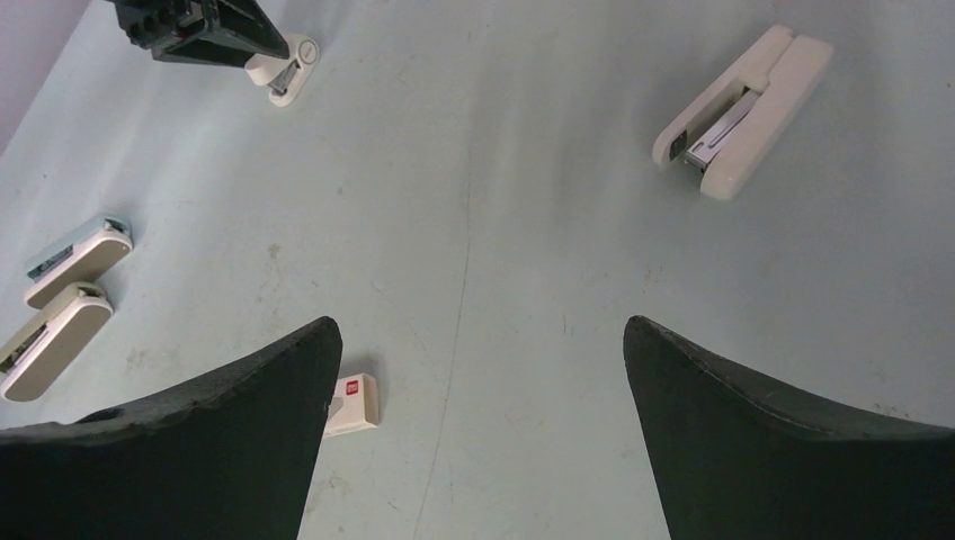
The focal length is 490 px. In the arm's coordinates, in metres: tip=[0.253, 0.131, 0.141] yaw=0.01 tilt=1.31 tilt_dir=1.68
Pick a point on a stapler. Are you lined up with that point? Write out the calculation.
Stapler: at (728, 128)
Going straight down, the gripper lands at: (569, 394)
Offset right in the image ≈ 0.103 m
Offset up in the image ≈ 0.135 m
Image right, in the arm's axes = (cos(yaw), sin(yaw)) = (cos(0.01), sin(0.01)) = (1.000, 0.010)
Image up, in the arm's axes = (-sin(yaw), cos(yaw)) = (-0.010, 1.000)
Move = offset right · image right + offset up · image up = 0.103 · (1.000, 0.010) + 0.135 · (-0.010, 1.000) = (0.102, 0.136) m
Goal = tip + move = (0.253, 0.131) + (0.102, 0.136) = (0.355, 0.267) m
Length of the move = √(0.102² + 0.136²) = 0.170 m
Lined up (within 0.02 m)? 0.170 ≥ 0.02, so no
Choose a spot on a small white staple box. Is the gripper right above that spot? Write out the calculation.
Small white staple box: at (353, 411)
Going straight down, the gripper lands at: (569, 394)
Offset right in the image ≈ -0.128 m
Offset up in the image ≈ -0.005 m
Image right, in the arm's axes = (cos(yaw), sin(yaw)) = (cos(0.01), sin(0.01)) = (1.000, 0.010)
Image up, in the arm's axes = (-sin(yaw), cos(yaw)) = (-0.010, 1.000)
Move = offset right · image right + offset up · image up = -0.128 · (1.000, 0.010) + (-0.005) · (-0.010, 1.000) = (-0.128, -0.006) m
Goal = tip + move = (0.253, 0.131) + (-0.128, -0.006) = (0.125, 0.125) m
Length of the move = √((-0.128)² + (-0.006)²) = 0.128 m
Lined up (within 0.02 m)? 0.128 ≥ 0.02, so no
